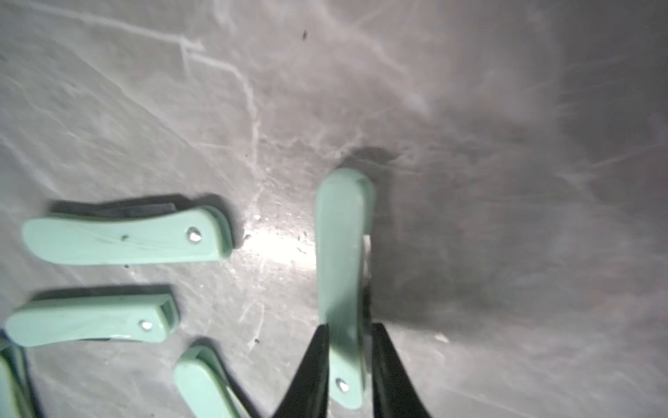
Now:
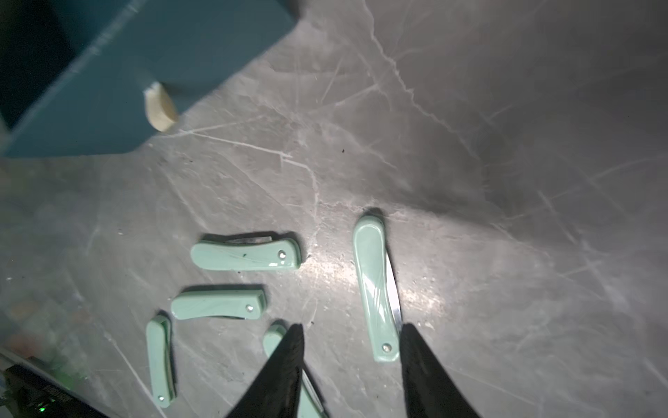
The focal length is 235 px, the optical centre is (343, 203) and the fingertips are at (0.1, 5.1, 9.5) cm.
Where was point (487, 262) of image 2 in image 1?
[546, 239]
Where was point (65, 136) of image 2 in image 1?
out of view
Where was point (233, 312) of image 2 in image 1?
[119, 333]
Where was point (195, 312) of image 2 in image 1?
[53, 335]
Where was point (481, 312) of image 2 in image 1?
[524, 317]
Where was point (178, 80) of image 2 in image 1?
out of view
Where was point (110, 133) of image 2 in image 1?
out of view
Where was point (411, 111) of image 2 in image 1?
out of view
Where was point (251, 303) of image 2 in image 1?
[148, 317]
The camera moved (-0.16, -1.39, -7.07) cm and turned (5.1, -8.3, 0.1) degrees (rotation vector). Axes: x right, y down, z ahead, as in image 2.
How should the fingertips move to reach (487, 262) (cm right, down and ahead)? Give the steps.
In image 1: (546, 239)
Lens distortion: small
With the camera's turn undone = (546, 239) rotated by (-5.1, 8.3, -0.1) degrees = (620, 268)
Parallax in x = 620 - 487 = 133 px
Pixels from centre = 620 - 343 = 277 px
Depth = (focal length * move right - pixels from centre * move ahead) / parallax = (235 * (-0.16) - 277 * (-7.07)) / 133 = (-37.6 - (-1958.39)) / 133 = 1920.79 / 133 = 14.4 cm
Right of the camera: about 8.8 cm
Down from the camera: about 3.3 cm
Offset = (right, down, depth) - fingertips = (8.8, 3.3, 14.4) - (0.1, 5.1, 9.5) = (8.7, -1.8, 4.9) cm
Between the fingers? no
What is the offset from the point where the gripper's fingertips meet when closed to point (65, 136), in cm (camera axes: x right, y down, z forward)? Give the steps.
In image 1: out of view, so can't triangulate
Depth: about 14.5 cm
Right of the camera: about -17.2 cm
Down from the camera: about -3.9 cm
Offset = (right, down, depth) - fingertips = (-17.2, -3.9, 14.5) - (0.1, 5.1, 9.5) = (-17.3, -9.0, 5.0) cm
Between the fingers? no
